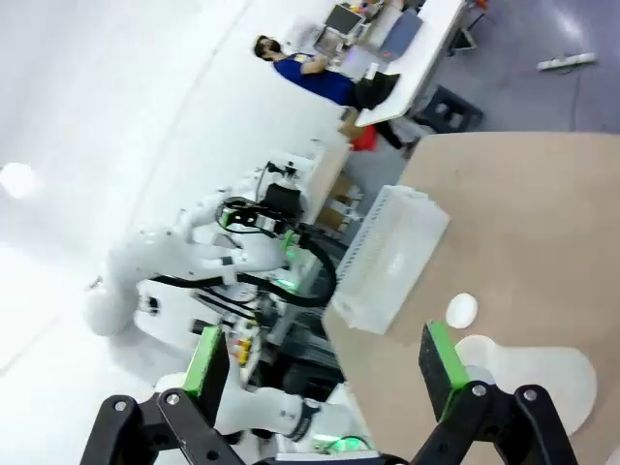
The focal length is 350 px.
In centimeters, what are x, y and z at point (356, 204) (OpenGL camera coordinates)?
(47.6, 35.8, -371.2)

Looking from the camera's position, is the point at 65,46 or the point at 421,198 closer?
the point at 421,198

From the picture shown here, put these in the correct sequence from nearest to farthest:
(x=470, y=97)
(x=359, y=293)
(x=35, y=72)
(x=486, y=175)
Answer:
(x=486, y=175), (x=359, y=293), (x=470, y=97), (x=35, y=72)

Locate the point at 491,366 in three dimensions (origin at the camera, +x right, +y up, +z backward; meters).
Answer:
(0.129, -0.093, -0.219)

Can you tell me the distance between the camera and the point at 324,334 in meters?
2.307

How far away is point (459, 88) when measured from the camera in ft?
8.340

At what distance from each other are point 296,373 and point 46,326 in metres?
2.431

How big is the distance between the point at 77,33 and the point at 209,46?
191.5cm

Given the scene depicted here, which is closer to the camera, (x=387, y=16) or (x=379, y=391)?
(x=379, y=391)

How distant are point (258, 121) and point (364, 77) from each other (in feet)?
10.151

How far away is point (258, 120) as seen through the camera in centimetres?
419.7

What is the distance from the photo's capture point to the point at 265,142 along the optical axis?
14.065 ft

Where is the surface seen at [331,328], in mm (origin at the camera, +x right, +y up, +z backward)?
(50, -235, -888)

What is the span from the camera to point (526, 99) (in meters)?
1.708

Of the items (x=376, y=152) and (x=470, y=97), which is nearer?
(x=470, y=97)

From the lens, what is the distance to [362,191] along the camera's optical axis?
12.232 feet

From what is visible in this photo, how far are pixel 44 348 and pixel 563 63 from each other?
4.305 metres

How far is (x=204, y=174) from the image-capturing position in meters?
4.227

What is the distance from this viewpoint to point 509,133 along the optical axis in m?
0.557

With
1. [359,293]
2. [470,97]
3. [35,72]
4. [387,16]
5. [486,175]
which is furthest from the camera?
[35,72]

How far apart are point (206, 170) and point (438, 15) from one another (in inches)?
137.68

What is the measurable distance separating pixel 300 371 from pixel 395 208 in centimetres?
172.9

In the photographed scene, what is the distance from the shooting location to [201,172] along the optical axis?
421.7 cm
